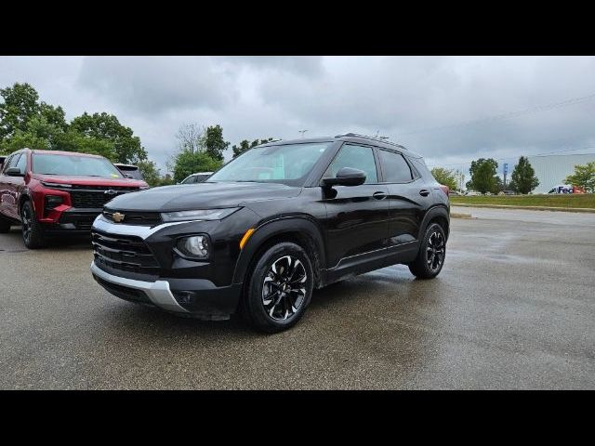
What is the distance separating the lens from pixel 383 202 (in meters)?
4.28

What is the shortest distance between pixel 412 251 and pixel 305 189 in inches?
79.0

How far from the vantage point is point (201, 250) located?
111 inches

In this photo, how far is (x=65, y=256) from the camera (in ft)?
21.3

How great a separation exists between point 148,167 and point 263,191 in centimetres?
4907

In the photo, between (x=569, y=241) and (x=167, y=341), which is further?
(x=569, y=241)

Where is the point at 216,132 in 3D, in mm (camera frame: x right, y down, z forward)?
(-9636, -10737, 46344)

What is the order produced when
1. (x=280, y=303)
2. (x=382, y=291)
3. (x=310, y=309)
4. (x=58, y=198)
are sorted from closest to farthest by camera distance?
1. (x=280, y=303)
2. (x=310, y=309)
3. (x=382, y=291)
4. (x=58, y=198)

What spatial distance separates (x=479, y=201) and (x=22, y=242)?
4463cm

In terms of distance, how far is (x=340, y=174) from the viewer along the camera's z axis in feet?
11.4

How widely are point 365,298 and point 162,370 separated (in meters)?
2.46

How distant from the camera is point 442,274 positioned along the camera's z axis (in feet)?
18.9

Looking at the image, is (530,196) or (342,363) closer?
(342,363)

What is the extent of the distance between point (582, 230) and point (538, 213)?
41.0 feet

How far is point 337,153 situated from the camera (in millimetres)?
3912

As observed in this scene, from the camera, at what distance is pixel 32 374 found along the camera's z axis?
250 cm

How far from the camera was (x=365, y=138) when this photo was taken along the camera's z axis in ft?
14.7

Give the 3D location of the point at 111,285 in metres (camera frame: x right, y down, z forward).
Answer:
(-1.46, 0.49, 3.07)

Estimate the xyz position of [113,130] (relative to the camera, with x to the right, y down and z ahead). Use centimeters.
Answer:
(-2465, -1242, 5253)

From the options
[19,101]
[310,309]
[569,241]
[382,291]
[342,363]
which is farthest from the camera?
[19,101]

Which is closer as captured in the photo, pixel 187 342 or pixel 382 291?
pixel 187 342

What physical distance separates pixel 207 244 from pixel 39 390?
131 centimetres

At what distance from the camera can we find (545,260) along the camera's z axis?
7062mm
